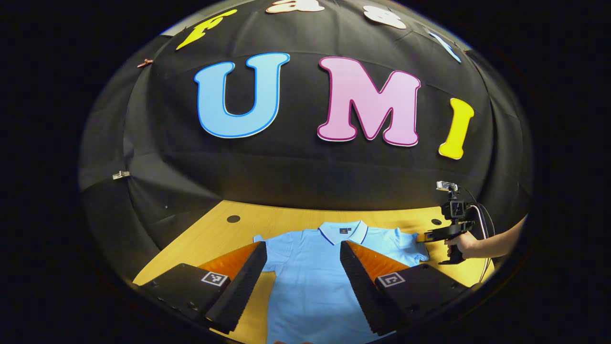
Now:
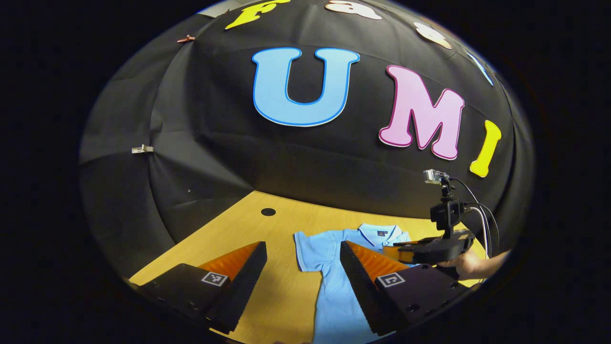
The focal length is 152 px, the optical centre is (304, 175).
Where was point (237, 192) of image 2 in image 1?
[207, 203]
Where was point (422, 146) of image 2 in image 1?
[370, 136]
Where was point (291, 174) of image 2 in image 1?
[246, 182]
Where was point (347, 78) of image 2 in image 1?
[277, 81]
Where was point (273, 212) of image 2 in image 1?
[237, 219]
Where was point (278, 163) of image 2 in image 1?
[232, 173]
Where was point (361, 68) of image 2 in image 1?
[293, 68]
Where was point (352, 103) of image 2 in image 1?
[288, 105]
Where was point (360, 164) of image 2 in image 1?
[306, 164]
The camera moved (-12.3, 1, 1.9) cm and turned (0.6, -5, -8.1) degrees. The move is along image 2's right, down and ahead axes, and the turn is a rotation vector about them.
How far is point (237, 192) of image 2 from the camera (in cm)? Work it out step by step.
In image 1: (207, 203)
Lens distortion: too large to triangulate
Depth by eye ≈ 62.0 cm
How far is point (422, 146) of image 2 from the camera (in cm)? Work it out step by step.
In image 1: (370, 136)
Lens distortion: too large to triangulate
Depth by eye ≈ 37.5 cm
